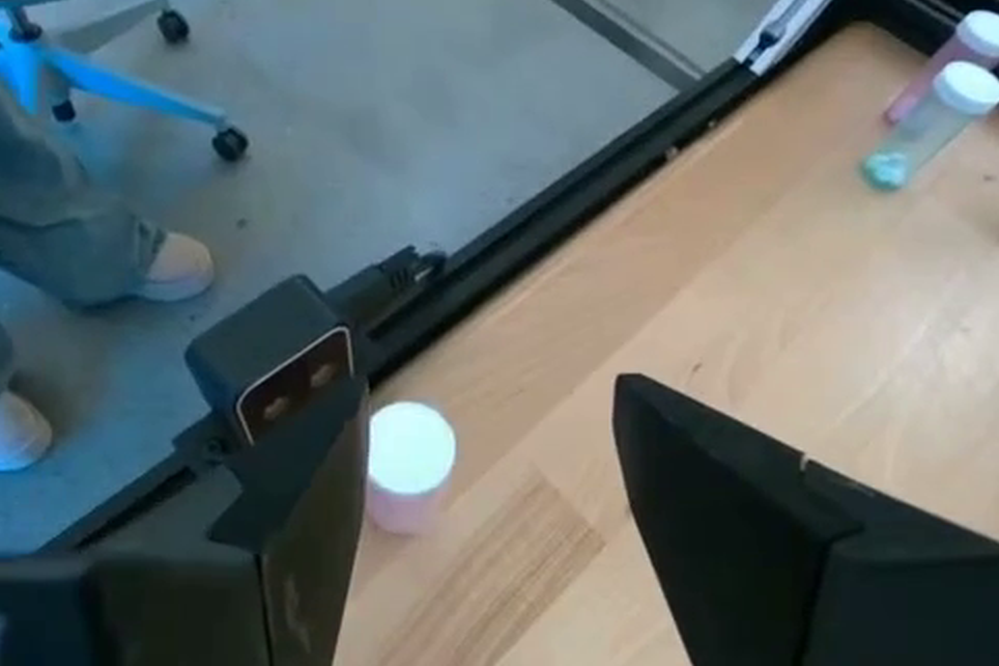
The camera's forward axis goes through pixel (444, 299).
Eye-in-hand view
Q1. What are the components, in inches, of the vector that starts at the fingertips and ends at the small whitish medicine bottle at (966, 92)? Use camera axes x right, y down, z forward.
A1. (8.7, -4.3, 7.3)

